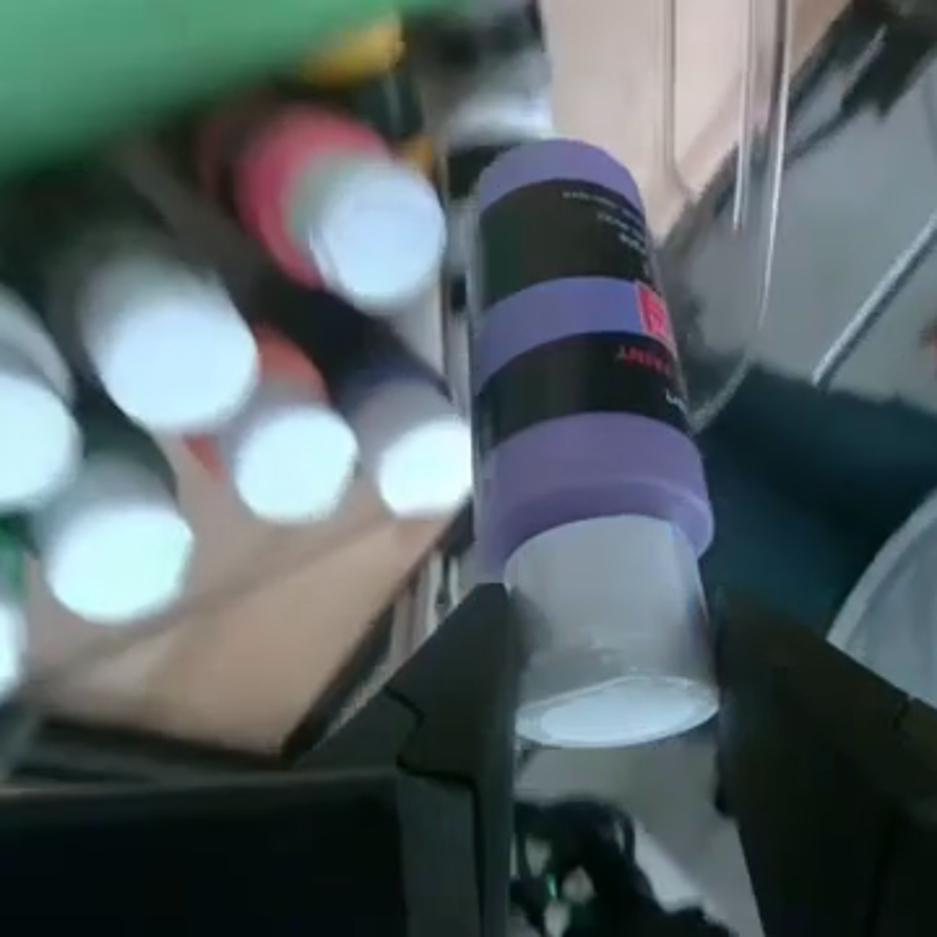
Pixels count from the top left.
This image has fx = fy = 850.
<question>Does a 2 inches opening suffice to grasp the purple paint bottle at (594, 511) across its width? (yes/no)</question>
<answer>Yes.</answer>
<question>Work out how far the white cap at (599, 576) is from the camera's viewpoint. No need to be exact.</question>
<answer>4 inches.</answer>
